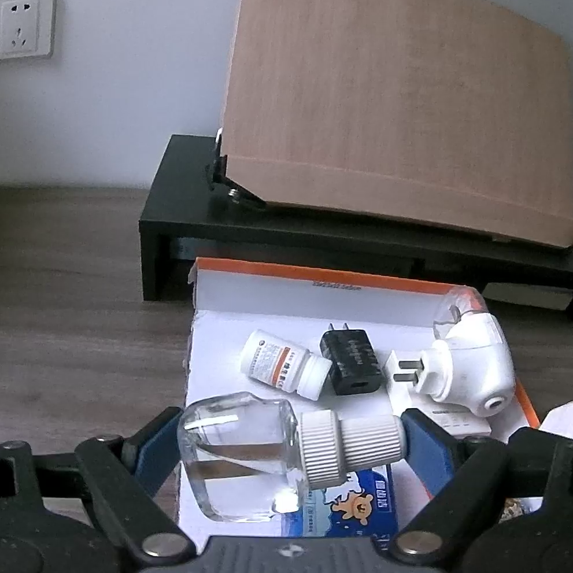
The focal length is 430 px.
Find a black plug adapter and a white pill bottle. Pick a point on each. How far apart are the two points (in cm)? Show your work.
Black plug adapter: at (351, 362), depth ≈ 29.5 cm
White pill bottle: at (282, 365), depth ≈ 27.4 cm
Difference in the image plane ≈ 4.7 cm
Depth difference = 29.5 − 27.4 = 2.1 cm
Total distance = √(difference in the image plane² + depth difference²) = √(4.7² + 2.1²) = 5.1 cm
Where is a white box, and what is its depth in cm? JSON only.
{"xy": [343, 299], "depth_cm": 34.4}
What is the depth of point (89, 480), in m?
0.081
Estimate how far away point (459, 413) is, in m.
0.271
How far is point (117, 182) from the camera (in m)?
0.474
